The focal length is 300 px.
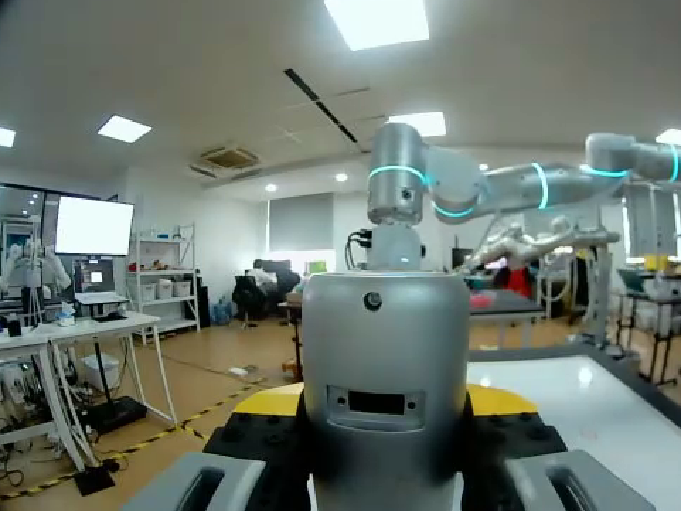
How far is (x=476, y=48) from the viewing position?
1.737m

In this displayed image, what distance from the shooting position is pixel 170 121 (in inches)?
107.21

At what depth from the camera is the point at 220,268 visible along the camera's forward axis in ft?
18.127

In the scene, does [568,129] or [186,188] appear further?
[186,188]

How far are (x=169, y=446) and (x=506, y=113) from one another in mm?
4157

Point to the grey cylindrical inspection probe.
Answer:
(385, 388)

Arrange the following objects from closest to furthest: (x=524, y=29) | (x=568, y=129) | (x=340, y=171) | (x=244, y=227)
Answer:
(x=524, y=29)
(x=568, y=129)
(x=340, y=171)
(x=244, y=227)

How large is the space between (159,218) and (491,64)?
4.961m

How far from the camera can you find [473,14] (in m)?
1.375

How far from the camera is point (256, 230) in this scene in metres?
6.310

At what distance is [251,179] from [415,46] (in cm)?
363.9

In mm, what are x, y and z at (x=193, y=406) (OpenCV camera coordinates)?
(-1187, 1138, 1909)

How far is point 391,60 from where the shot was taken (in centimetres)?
203.3

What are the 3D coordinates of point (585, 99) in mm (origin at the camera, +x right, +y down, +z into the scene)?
(2383, -1634, 1962)

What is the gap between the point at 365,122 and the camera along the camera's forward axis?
319.5cm

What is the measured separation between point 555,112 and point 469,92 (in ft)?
3.618

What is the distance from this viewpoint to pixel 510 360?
26.70 inches

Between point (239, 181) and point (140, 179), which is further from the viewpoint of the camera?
point (239, 181)
